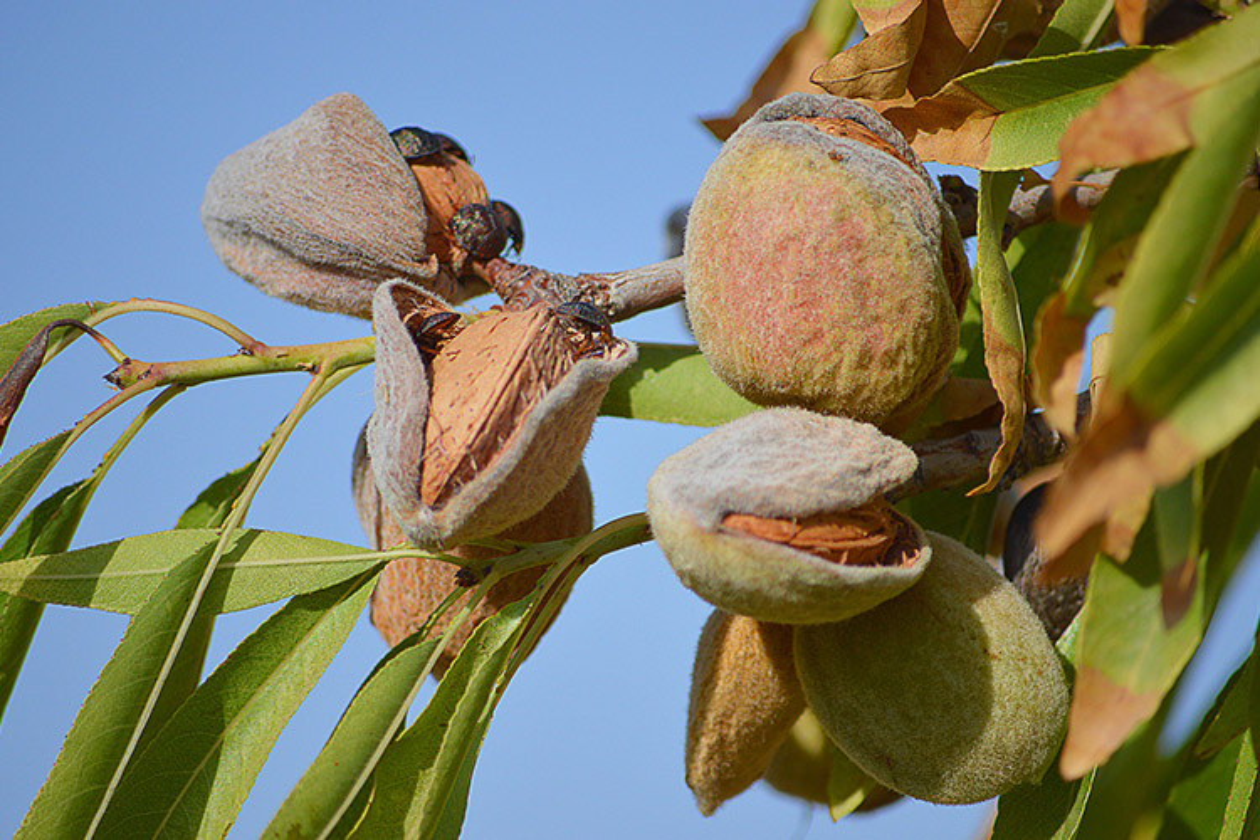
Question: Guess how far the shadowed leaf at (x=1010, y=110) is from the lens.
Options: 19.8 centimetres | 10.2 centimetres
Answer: 19.8 centimetres

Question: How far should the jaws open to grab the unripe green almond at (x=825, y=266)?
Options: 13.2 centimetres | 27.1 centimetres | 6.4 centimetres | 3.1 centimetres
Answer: 3.1 centimetres

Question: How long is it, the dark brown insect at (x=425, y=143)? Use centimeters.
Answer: 1.1 centimetres

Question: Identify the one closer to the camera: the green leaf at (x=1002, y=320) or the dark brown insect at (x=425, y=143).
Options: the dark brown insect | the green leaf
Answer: the green leaf

